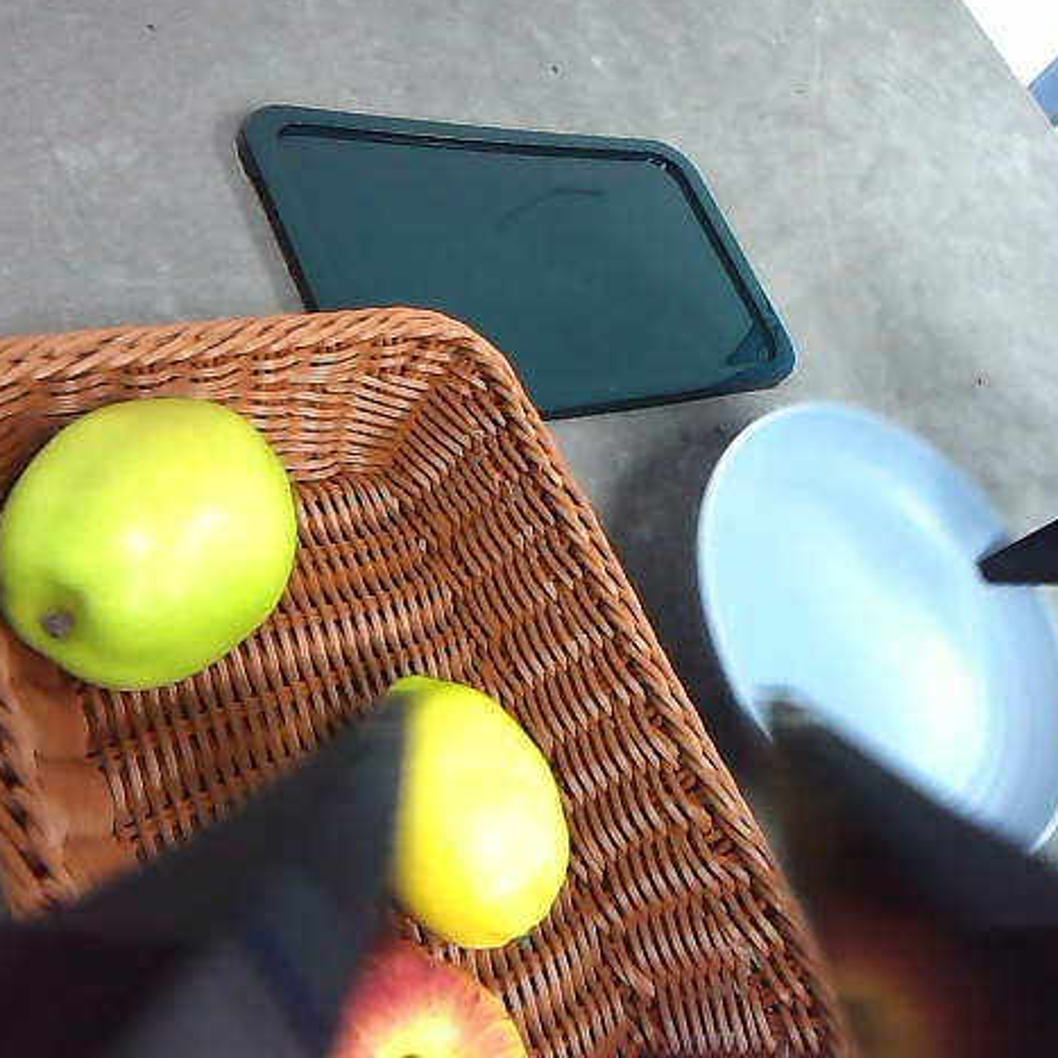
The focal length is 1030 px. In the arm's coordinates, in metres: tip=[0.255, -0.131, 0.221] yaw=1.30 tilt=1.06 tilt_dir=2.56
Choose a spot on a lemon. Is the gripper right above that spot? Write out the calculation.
Lemon: pixel (479, 841)
Where the gripper would land: (225, 1012)
Gap right in the image: about 0.045 m
Gap up in the image: about 0.034 m
Image right, in the arm's axes = (cos(yaw), sin(yaw)) = (cos(1.30), sin(1.30)) = (0.267, 0.964)
Image up, in the arm's axes = (-sin(yaw), cos(yaw)) = (-0.964, 0.267)
Move = gap right * image right + gap up * image up = 0.045 * (0.267, 0.964) + 0.034 * (-0.964, 0.267) = (-0.021, 0.052) m
New position = tip + move = (0.255, -0.131) + (-0.021, 0.052) = (0.234, -0.079) m
Distance to move = sqrt((-0.021)^2 + 0.052^2) = 0.056 m
Lined up (within 0.02 m)? 0.056 >= 0.02, so no
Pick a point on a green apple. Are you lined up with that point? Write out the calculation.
Green apple: pixel (148, 526)
Where the gripper would land: (225, 1012)
Gap right in the image: about -0.056 m
Gap up in the image: about 0.090 m
Image right, in the arm's axes = (cos(yaw), sin(yaw)) = (cos(1.30), sin(1.30)) = (0.267, 0.964)
Image up, in the arm's axes = (-sin(yaw), cos(yaw)) = (-0.964, 0.267)
Move = gap right * image right + gap up * image up = -0.056 * (0.267, 0.964) + 0.090 * (-0.964, 0.267) = (-0.102, -0.030) m
New position = tip + move = (0.255, -0.131) + (-0.102, -0.030) = (0.153, -0.161) m
Distance to move = sqrt((-0.102)^2 + (-0.030)^2) = 0.106 m
Lined up (within 0.02 m)? 0.106 >= 0.02, so no
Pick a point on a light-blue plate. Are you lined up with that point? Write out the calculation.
Light-blue plate: pixel (848, 594)
Where the gripper would land: (225, 1012)
Gap right in the image: about 0.253 m
Gap up in the image: about 0.202 m
Image right, in the arm's axes = (cos(yaw), sin(yaw)) = (cos(1.30), sin(1.30)) = (0.267, 0.964)
Image up, in the arm's axes = (-sin(yaw), cos(yaw)) = (-0.964, 0.267)
Move = gap right * image right + gap up * image up = 0.253 * (0.267, 0.964) + 0.202 * (-0.964, 0.267) = (-0.127, 0.298) m
New position = tip + move = (0.255, -0.131) + (-0.127, 0.298) = (0.128, 0.167) m
Distance to move = sqrt((-0.127)^2 + 0.298^2) = 0.324 m
Lined up (within 0.02 m)? 0.324 >= 0.02, so no
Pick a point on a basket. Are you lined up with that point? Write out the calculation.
Basket: pixel (454, 558)
Where the gripper would land: (225, 1012)
Gap right in the image: about 0.046 m
Gap up in the image: about 0.150 m
Image right, in the arm's axes = (cos(yaw), sin(yaw)) = (cos(1.30), sin(1.30)) = (0.267, 0.964)
Image up, in the arm's axes = (-sin(yaw), cos(yaw)) = (-0.964, 0.267)
Move = gap right * image right + gap up * image up = 0.046 * (0.267, 0.964) + 0.150 * (-0.964, 0.267) = (-0.132, 0.084) m
New position = tip + move = (0.255, -0.131) + (-0.132, 0.084) = (0.123, -0.047) m
Distance to move = sqrt((-0.132)^2 + 0.084^2) = 0.156 m
Lined up (within 0.02 m)? 0.156 >= 0.02, so no
